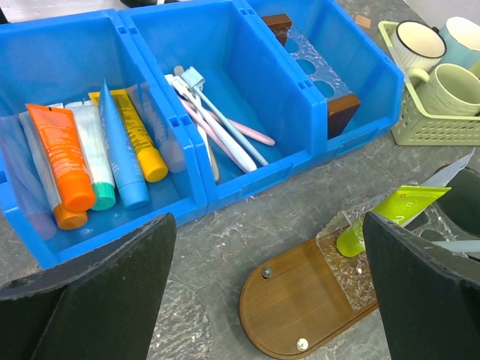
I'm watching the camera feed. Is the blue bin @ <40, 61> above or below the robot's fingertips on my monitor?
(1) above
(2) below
(1) above
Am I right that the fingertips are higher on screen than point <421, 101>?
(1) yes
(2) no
(2) no
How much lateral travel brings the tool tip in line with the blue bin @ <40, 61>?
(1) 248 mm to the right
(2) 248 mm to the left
(2) 248 mm to the left
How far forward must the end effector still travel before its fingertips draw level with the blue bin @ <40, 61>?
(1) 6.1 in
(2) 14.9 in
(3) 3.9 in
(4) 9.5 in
(4) 9.5 in
